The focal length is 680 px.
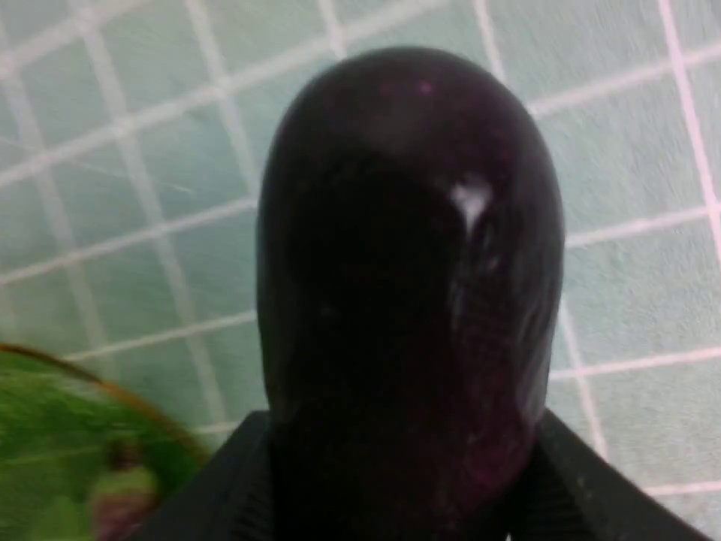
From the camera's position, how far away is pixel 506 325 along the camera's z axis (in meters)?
0.088

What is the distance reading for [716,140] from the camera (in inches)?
7.18

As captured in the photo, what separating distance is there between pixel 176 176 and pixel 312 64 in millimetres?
68

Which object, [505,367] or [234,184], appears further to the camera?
[234,184]

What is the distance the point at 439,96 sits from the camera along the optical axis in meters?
0.084

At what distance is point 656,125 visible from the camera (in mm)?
188

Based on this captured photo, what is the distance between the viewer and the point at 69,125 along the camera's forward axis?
271mm

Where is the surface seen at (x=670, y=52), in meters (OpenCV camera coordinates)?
(0.083, -0.058, 0.184)

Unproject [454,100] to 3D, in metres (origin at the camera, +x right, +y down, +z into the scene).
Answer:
(0.011, -0.021, 0.084)

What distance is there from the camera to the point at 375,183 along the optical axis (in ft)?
0.271

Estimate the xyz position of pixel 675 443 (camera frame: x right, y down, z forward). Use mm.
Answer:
(92, 51, 197)

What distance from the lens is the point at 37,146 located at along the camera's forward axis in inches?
10.98

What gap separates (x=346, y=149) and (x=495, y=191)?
0.019 metres

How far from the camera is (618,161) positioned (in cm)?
19.3

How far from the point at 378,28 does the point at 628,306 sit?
11.4cm

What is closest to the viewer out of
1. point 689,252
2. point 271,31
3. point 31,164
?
point 689,252

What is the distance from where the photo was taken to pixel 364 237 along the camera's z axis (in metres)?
0.084

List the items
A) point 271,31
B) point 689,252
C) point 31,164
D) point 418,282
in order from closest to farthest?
1. point 418,282
2. point 689,252
3. point 271,31
4. point 31,164

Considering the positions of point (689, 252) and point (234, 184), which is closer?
point (689, 252)

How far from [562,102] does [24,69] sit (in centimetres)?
21.0

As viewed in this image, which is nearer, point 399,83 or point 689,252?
point 399,83

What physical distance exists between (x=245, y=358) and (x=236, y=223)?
0.163 ft

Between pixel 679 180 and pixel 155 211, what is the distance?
0.181 metres
